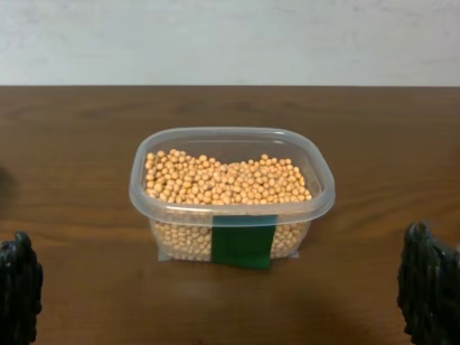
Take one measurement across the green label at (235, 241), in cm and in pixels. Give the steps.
Actual size ≈ 4.5 cm
Edges: (212, 241), (272, 241)
Size in the image = 272 - 212 = 60 px
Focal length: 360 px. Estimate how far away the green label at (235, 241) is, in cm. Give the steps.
Distance = focal length × actual size / size in the image = 360 × 4.5 / 60 = 27.0 cm
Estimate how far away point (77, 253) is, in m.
0.306
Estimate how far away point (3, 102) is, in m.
0.548
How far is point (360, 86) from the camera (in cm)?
65.0
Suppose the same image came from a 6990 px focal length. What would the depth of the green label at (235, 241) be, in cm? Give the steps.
Distance = focal length × actual size / size in the image = 6990 × 4.5 / 60 = 524.2 cm
